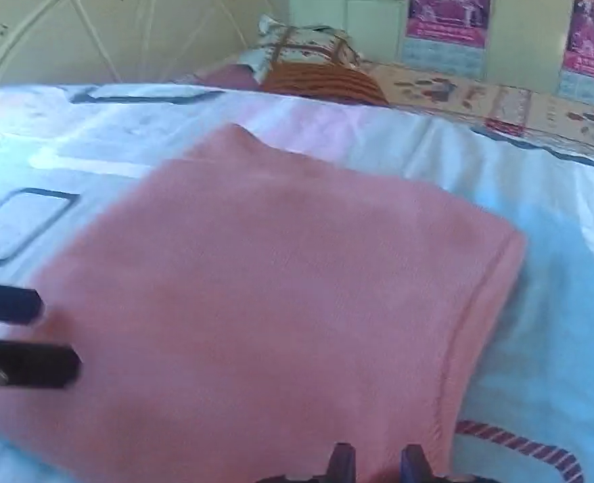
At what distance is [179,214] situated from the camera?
279 mm

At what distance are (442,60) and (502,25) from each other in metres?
0.329

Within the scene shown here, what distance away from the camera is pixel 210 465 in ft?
0.536

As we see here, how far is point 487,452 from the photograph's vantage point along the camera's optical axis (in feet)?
0.622

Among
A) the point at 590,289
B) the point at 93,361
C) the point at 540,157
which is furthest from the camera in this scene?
the point at 540,157

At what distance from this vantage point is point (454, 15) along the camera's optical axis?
2.054m

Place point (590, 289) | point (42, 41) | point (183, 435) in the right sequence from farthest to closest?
point (42, 41) → point (590, 289) → point (183, 435)

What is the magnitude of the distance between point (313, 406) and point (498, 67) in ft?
7.471

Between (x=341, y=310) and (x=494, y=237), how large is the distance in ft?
0.392

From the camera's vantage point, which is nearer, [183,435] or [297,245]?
[183,435]

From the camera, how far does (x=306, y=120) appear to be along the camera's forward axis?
1.655 ft

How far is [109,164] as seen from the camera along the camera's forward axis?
45.5 cm

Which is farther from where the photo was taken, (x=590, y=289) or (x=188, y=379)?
(x=590, y=289)

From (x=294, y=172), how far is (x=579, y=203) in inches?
8.92

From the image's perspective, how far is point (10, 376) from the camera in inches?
6.72

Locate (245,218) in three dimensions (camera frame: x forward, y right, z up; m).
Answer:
(0.273, -0.028, 0.013)

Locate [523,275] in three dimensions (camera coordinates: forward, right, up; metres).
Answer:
(0.286, 0.137, -0.018)

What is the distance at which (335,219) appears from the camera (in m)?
0.270

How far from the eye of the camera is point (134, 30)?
4.680ft

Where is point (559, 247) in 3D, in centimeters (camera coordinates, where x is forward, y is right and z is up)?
(30.9, 17.6, 0.1)

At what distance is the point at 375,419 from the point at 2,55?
4.204 feet

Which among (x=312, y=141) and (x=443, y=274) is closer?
(x=443, y=274)

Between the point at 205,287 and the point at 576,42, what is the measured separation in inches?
89.05
